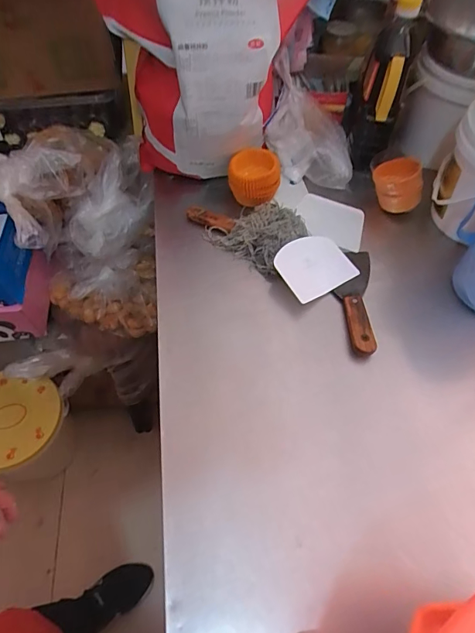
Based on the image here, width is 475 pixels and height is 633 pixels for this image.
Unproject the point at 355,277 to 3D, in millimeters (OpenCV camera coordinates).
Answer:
(183, -61, 677)

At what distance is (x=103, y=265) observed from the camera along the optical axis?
94.0cm

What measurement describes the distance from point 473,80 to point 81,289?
2.753 feet

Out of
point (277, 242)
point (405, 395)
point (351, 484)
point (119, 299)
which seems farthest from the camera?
point (119, 299)

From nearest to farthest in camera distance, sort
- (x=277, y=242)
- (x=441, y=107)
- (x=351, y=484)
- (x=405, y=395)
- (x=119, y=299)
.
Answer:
(x=351, y=484) < (x=405, y=395) < (x=277, y=242) < (x=441, y=107) < (x=119, y=299)

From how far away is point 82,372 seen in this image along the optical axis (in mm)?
1083

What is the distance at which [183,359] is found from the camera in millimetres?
620

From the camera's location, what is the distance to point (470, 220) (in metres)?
0.626

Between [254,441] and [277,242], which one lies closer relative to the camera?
[254,441]

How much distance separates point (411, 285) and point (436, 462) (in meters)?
0.273

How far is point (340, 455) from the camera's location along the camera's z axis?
54.2 centimetres

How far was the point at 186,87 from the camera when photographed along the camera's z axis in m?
0.606

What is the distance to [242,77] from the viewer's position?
1.954 feet

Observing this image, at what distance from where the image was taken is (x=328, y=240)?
27.54 inches

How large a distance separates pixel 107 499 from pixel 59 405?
401 mm

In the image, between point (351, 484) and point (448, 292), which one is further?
point (448, 292)

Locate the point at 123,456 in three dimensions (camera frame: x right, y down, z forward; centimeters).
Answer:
(-34.3, 42.0, 131.2)

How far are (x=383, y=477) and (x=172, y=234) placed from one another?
47.6 centimetres

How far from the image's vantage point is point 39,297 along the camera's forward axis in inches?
40.80

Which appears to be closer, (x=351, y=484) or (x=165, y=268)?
(x=351, y=484)

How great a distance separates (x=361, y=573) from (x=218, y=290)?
0.412 meters

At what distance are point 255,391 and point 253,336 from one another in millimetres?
86

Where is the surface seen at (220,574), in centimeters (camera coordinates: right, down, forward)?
(-1.9, 27.6, 46.7)
